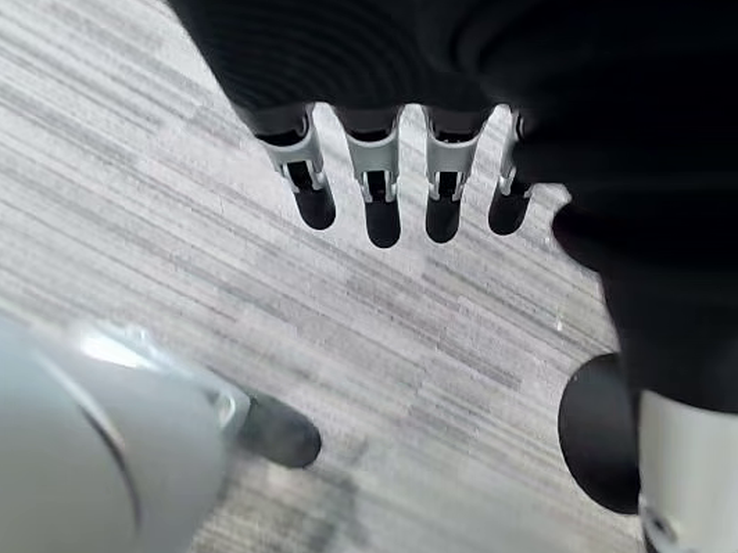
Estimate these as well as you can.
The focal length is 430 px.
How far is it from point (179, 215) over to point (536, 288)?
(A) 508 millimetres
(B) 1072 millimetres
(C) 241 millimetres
A

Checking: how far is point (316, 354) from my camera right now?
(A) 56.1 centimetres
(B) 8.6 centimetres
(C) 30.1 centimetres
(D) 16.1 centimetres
A

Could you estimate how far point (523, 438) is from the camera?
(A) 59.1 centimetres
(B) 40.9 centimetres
A

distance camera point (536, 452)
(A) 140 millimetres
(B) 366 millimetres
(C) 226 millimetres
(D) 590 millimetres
D

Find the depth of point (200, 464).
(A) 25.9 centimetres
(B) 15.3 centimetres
A

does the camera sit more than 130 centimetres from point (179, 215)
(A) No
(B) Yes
A

